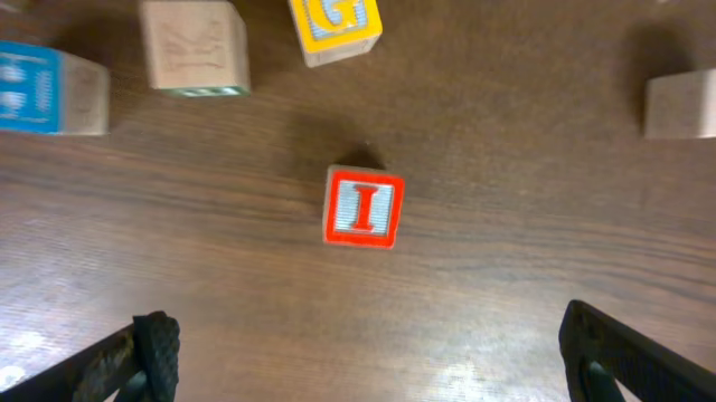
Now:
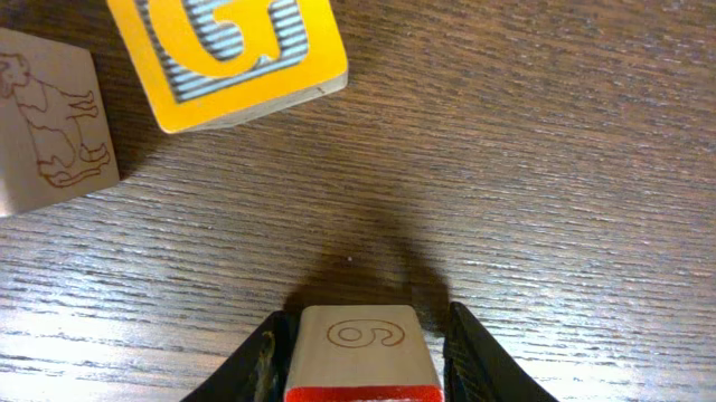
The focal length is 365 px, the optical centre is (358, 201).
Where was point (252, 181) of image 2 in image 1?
[319, 97]
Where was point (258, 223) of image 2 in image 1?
[320, 120]
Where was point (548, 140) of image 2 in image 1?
[468, 84]
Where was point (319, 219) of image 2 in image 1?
[352, 119]
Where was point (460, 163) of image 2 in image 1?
[425, 93]
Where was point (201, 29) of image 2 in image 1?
[327, 12]
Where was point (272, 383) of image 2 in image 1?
on the gripper
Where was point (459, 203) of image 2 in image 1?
[424, 115]
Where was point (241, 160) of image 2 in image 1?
[314, 85]
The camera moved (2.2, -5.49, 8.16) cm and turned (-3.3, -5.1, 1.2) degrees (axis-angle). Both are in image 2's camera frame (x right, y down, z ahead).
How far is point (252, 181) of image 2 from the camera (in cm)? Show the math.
In image 1: (319, 97)
Lens distortion: small
Corrected for the turn = (319, 97) rotated by (3.3, 5.1, -1.2) degrees = (349, 75)
Disparity in y = 75 - 181 = -106 px
Pixels from centre = 75 - 201 = -126 px
Depth = (focal length * move down - pixels from centre * move ahead) / disparity = (365 * (-5.49) - (-126) * 8.16) / (-106) = (-2003.85 - (-1028.16)) / (-106) = -975.69 / (-106) = 9.2 cm
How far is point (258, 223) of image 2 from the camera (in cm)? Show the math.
In image 1: (320, 120)
Lens distortion: small
Corrected for the turn = (320, 120) rotated by (3.3, 5.1, -1.2) degrees = (350, 99)
Disparity in y = 99 - 223 = -124 px
Pixels from centre = 99 - 201 = -102 px
Depth = (focal length * move down - pixels from centre * move ahead) / disparity = (365 * (-5.49) - (-102) * 8.16) / (-124) = (-2003.85 - (-832.32)) / (-124) = -1171.53 / (-124) = 9.4 cm
